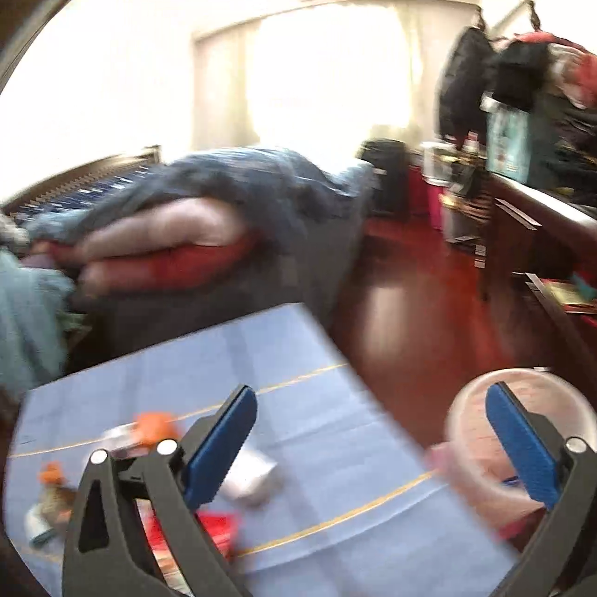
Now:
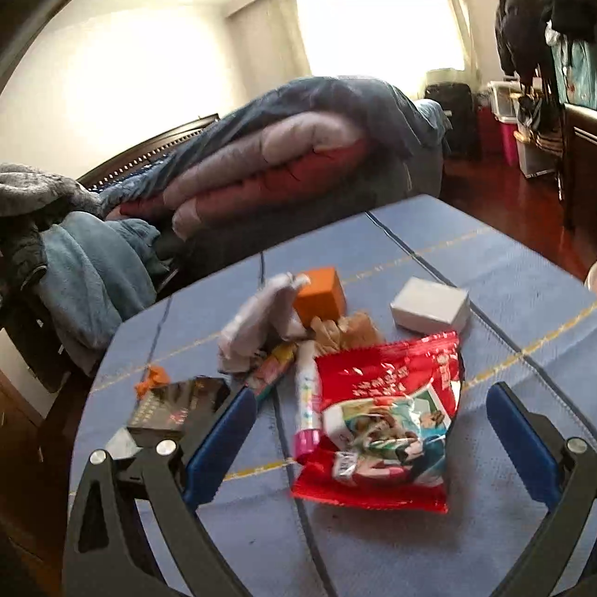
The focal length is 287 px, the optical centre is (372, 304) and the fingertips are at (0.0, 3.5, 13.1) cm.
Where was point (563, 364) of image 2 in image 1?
[352, 546]
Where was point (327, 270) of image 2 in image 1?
[155, 415]
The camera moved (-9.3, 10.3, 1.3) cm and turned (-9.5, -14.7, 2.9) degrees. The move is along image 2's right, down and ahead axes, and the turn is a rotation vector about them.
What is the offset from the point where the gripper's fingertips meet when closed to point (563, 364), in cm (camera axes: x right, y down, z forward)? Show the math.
In image 1: (352, 546)
Lens distortion: too large to triangulate
Estimated depth ≈ 15.9 cm
Right of the camera ≈ 12.8 cm
Down from the camera ≈ 4.0 cm
From the fingertips = (right, down, depth) − fingertips = (12.8, 4.0, 15.9) − (0.0, 3.5, 13.1) = (12.8, 0.5, 2.8) cm
Between the fingers? no
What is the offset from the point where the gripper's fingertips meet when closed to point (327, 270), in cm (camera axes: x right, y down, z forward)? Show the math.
In image 1: (155, 415)
Lens distortion: too large to triangulate
Estimated depth ≈ 24.1 cm
Right of the camera = (x − centre x) × depth / focal length = (327 − 372) × 24.1 / 287 = -3.8 cm
Down from the camera = (y − centre y) × depth / focal length = (270 − 304) × 24.1 / 287 = -2.9 cm
From the fingertips = (right, down, depth) − fingertips = (-3.8, -2.9, 24.1) − (0.0, 3.5, 13.1) = (-3.8, -6.4, 11.0) cm
Between the fingers? no
